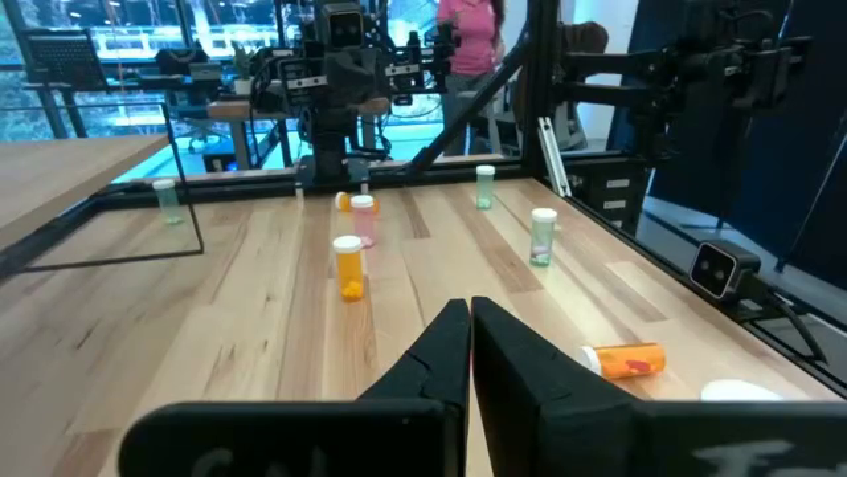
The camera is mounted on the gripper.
Operator: is the white cap located at x=348, y=243 left or right of the orange bottle located at x=630, y=359 in this picture?
Robot: Left
Operator: If the robot picked up the orange bottle located at x=630, y=359, which way would it have to carry it in the image to reach the white cap located at x=348, y=243, down or up?
Robot: Up
